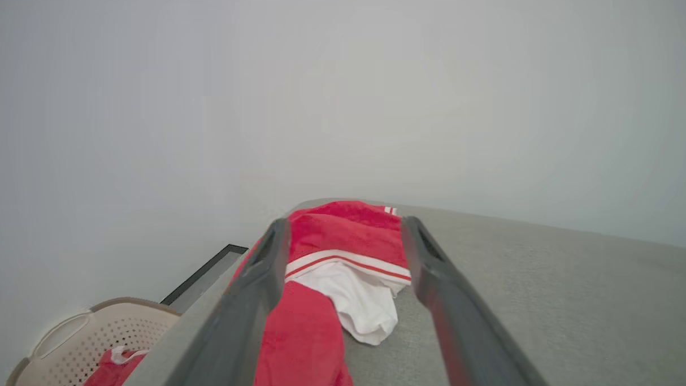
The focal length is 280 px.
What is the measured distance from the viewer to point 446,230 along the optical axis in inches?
17.24

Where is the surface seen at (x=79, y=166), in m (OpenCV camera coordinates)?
(-0.499, -0.050, 0.509)

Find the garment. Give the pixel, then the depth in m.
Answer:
[342,241], 0.312 m

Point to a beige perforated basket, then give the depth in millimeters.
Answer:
(71,338), 525 millimeters

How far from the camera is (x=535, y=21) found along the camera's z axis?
19.09 inches

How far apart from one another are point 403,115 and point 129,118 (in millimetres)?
596

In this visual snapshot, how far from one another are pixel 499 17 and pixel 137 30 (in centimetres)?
72.9

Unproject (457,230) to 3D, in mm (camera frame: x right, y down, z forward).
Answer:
(181, 60, 438)

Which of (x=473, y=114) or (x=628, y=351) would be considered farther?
(x=473, y=114)

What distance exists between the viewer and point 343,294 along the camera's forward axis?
286 mm

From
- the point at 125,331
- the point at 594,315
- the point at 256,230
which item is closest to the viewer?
the point at 594,315

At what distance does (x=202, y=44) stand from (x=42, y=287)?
616mm

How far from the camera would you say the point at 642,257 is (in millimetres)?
363

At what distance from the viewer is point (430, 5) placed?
514 mm

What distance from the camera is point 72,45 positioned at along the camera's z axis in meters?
0.46

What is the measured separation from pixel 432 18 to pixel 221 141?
630 mm

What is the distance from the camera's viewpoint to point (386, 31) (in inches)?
21.77

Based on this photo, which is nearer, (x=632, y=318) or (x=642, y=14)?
(x=632, y=318)

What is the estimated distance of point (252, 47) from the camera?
65.1cm
